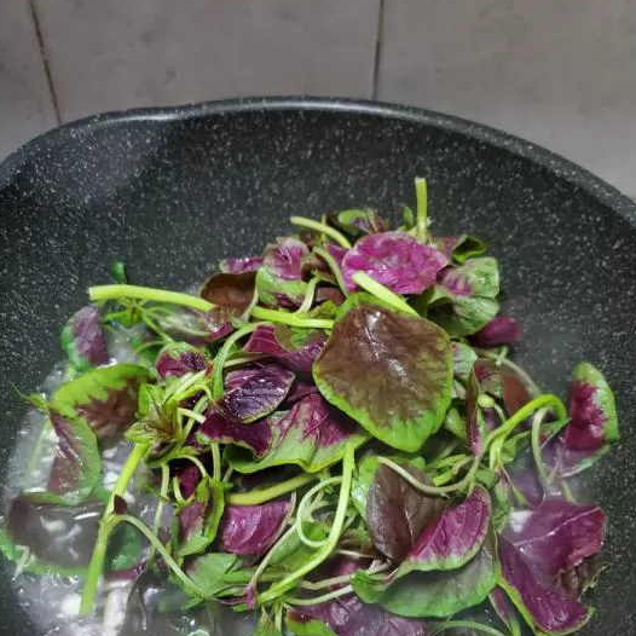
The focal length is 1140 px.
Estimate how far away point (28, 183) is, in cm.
47.9
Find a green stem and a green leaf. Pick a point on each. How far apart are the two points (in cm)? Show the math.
Green stem: pixel (489, 444), depth ≈ 43.9 cm
Green leaf: pixel (387, 371), depth ≈ 41.1 cm
Offset in the image plane ≈ 5.0 cm
Depth offset = 43.9 − 41.1 = 2.8 cm
Distance = √(offset in the image plane² + depth offset²) = √(5.0² + 2.8²) = 5.7 cm
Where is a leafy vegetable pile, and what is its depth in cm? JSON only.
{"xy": [329, 469], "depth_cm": 42.8}
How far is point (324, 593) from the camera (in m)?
0.417
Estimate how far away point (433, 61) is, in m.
0.533
